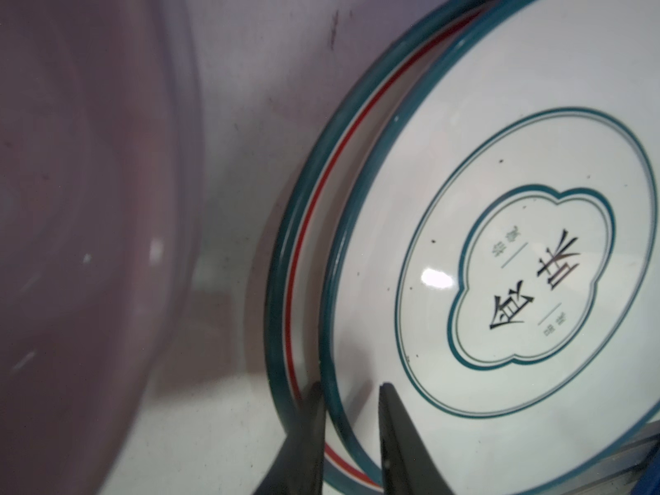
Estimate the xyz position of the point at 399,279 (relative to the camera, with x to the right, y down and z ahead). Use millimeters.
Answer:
(25, 10, 95)

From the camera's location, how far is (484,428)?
0.429 ft

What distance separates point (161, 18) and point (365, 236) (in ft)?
0.248

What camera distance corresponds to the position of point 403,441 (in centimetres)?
6.7

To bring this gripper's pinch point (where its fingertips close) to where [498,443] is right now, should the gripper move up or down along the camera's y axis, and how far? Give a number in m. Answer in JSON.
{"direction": "down", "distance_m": 0.043}

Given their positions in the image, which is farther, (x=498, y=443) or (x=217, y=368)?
(x=498, y=443)

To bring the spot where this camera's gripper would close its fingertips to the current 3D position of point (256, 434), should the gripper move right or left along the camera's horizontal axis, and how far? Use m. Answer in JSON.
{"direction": "left", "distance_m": 0.037}

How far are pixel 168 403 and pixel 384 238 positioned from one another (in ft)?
0.316

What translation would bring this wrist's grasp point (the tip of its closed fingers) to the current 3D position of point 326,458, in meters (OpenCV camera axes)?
(-0.008, 0.021, 0.006)

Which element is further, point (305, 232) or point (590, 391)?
point (590, 391)

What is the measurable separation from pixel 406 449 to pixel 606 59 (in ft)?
0.419

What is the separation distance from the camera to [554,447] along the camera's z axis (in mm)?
143

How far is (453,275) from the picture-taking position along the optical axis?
0.101 m

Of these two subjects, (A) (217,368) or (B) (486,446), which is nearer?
(A) (217,368)

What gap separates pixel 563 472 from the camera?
148 mm

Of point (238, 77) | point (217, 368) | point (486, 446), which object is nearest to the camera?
point (238, 77)

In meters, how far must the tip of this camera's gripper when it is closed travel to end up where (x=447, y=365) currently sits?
0.047

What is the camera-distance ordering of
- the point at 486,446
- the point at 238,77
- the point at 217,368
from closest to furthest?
1. the point at 238,77
2. the point at 217,368
3. the point at 486,446

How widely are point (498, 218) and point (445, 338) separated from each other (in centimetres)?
4.8

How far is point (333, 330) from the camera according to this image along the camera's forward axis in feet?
0.311

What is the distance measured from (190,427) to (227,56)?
0.121 metres

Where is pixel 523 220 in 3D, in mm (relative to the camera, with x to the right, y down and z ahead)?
(74, -10, 101)

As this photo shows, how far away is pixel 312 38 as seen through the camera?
81 mm

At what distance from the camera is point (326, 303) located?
3.60 inches

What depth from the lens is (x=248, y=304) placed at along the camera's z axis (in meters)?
0.103

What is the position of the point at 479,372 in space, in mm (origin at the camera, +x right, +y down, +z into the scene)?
(66, 52, 119)

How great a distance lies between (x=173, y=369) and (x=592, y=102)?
17.3 centimetres
